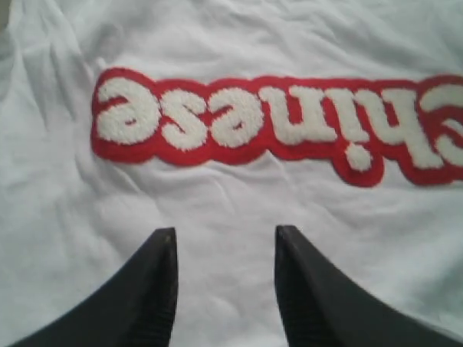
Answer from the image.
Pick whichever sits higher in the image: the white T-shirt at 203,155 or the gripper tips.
The white T-shirt at 203,155
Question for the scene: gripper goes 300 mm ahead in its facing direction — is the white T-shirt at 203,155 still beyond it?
No
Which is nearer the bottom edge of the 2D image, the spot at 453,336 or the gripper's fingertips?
The spot at 453,336
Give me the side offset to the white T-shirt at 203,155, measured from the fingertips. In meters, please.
Left 0.014 m
